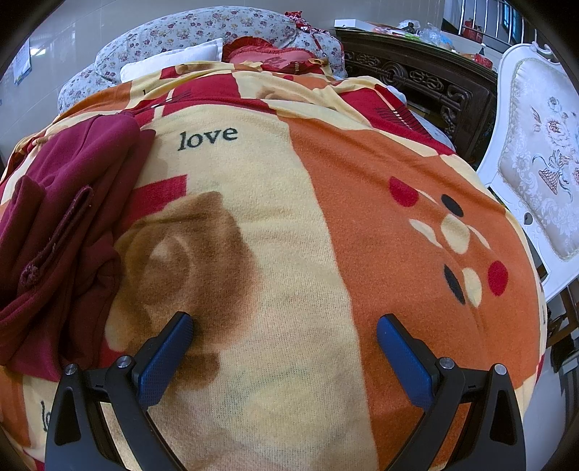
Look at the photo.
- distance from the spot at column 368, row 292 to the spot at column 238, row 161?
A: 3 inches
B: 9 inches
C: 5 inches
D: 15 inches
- C
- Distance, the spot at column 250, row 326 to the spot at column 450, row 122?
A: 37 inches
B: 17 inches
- A
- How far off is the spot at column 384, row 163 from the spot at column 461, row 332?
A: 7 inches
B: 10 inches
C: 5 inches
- A
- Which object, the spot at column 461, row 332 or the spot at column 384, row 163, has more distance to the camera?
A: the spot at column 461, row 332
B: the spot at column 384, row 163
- B
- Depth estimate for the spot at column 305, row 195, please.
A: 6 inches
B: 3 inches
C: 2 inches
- A
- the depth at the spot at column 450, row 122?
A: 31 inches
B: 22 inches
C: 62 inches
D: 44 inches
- B
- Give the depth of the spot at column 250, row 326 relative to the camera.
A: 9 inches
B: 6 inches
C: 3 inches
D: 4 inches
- D
